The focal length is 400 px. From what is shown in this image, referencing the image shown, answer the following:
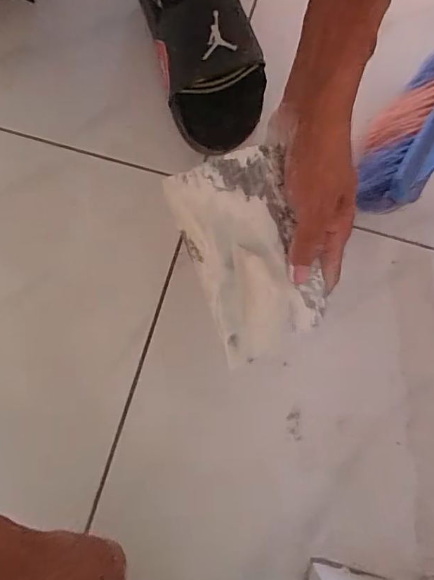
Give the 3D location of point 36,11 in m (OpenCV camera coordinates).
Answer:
(-0.215, -0.330, 0.478)

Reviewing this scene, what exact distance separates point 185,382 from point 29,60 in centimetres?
43.4

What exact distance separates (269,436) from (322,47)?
35.5 centimetres

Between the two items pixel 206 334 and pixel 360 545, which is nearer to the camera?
pixel 360 545

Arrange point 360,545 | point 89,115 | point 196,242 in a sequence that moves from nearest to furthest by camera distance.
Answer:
point 196,242, point 360,545, point 89,115

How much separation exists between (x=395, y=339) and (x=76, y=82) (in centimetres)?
48.9

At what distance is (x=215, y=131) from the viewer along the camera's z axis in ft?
1.439

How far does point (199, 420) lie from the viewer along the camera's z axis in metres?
0.468

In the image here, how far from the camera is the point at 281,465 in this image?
415mm

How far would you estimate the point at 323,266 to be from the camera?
0.313 metres

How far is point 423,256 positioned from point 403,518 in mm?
264

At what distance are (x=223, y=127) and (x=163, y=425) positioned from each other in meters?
0.346

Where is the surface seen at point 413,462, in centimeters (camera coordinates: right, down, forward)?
(19.5, 17.1, 39.9)

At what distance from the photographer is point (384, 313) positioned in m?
0.432

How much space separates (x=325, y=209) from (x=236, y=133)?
0.212 metres

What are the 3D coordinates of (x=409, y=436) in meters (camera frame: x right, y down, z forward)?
(0.193, 0.147, 0.403)

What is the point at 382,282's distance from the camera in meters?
0.435

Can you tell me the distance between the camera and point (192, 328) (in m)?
0.479

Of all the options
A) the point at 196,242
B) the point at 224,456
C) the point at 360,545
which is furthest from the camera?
the point at 224,456

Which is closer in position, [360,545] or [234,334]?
[234,334]

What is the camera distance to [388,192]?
357 mm

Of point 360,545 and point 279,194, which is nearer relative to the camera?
point 279,194

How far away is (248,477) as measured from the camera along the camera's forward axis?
43.4 centimetres
